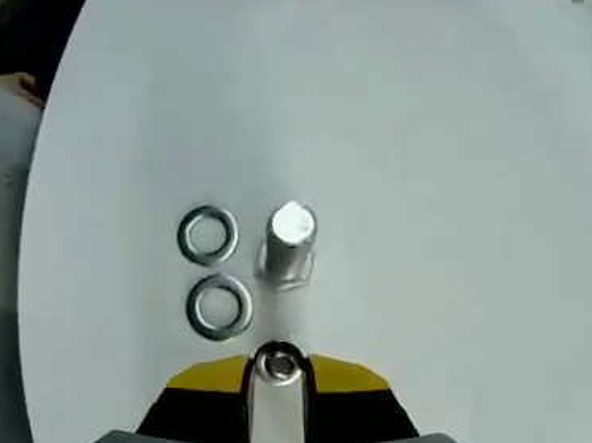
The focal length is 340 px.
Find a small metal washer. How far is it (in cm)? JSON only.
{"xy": [227, 282], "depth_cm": 17.8}
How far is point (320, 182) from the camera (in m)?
0.202
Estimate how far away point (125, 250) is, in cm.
18.6
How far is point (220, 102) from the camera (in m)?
0.227
